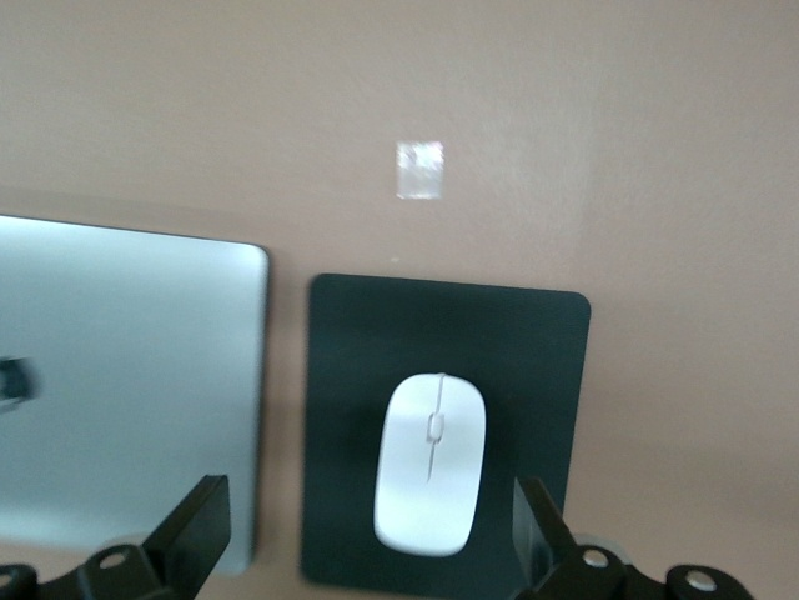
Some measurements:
What distance lies between the white mouse and the tips of the gripper? Give it in centimeters. Return JSON.
=> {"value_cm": 11.3}
